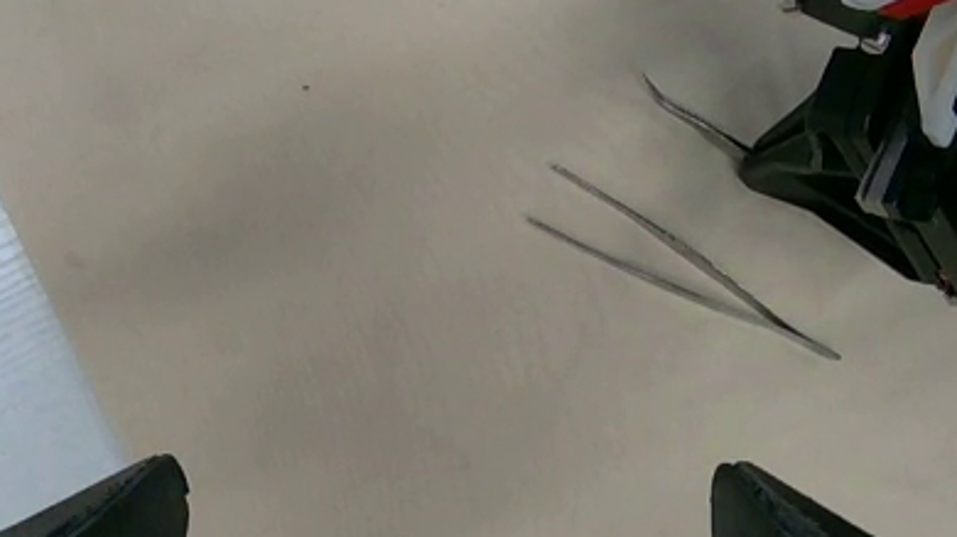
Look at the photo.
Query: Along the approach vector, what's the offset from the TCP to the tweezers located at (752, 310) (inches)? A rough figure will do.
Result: 7
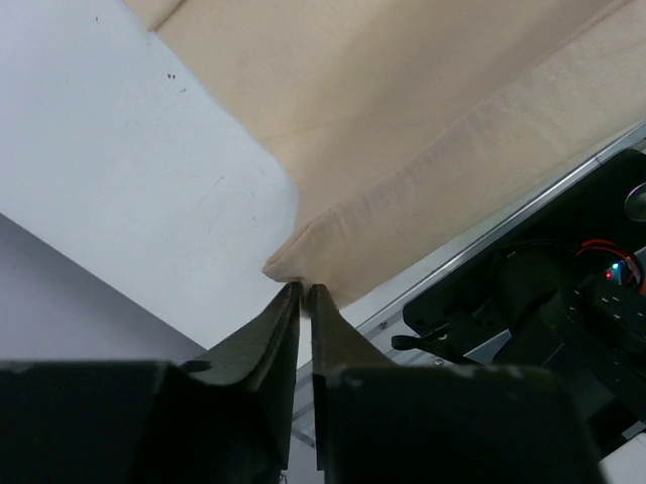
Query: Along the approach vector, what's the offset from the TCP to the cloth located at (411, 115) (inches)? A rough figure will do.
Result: 6
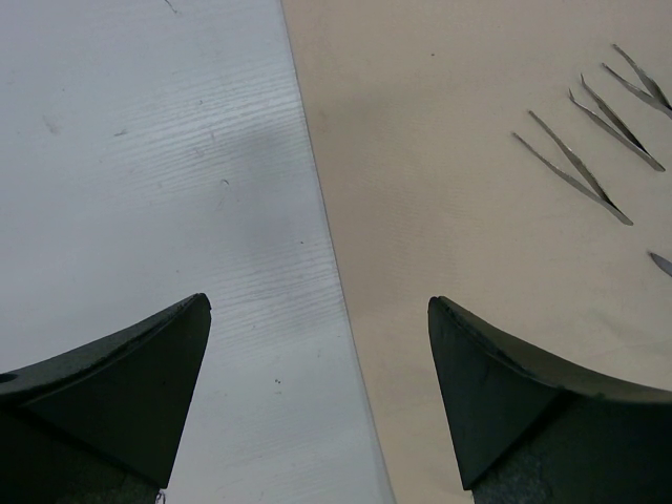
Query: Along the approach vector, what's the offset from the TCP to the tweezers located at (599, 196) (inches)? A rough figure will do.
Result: 7
